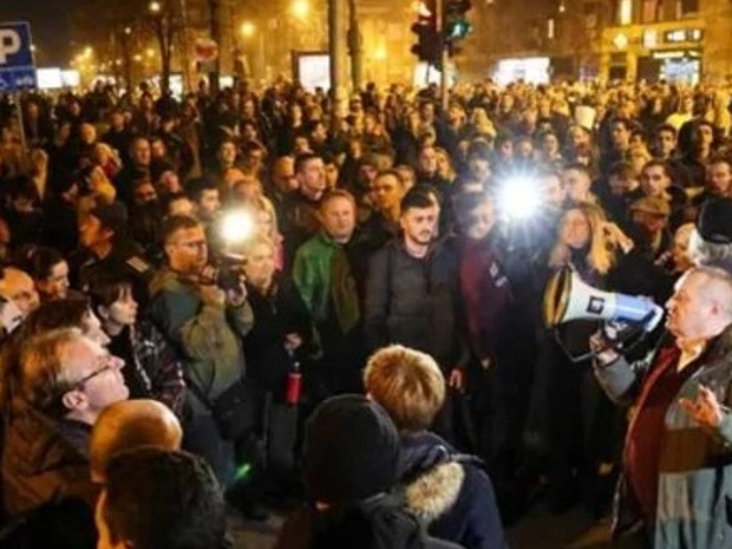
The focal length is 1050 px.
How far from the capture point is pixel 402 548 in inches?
108

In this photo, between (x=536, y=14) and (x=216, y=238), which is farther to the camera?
(x=536, y=14)

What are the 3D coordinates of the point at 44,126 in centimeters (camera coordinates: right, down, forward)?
(-727, -335, 2385)

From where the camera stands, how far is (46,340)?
142 inches

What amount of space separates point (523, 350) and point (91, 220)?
10.3ft

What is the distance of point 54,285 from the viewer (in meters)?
5.79

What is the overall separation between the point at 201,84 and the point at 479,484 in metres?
34.4

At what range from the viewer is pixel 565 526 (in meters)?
6.48

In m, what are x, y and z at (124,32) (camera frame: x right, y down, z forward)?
(-11.83, -11.86, 51.80)

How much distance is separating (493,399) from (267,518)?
1670 millimetres

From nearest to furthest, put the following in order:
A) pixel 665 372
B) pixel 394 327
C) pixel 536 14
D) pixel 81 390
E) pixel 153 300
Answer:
1. pixel 81 390
2. pixel 665 372
3. pixel 153 300
4. pixel 394 327
5. pixel 536 14

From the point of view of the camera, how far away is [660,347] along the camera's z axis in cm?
504

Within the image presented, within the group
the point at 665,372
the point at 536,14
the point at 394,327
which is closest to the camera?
the point at 665,372

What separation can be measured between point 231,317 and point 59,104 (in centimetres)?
2216

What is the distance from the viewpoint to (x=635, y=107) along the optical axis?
23.1 metres

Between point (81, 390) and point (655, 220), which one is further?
point (655, 220)

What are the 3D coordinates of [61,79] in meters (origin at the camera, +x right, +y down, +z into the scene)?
(-18.94, -12.12, 65.61)

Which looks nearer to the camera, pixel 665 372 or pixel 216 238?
pixel 665 372

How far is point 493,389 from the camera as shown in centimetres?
690

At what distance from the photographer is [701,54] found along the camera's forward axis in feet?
201

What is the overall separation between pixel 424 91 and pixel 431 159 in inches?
571

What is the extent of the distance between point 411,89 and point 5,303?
2958cm

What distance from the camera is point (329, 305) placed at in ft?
23.3
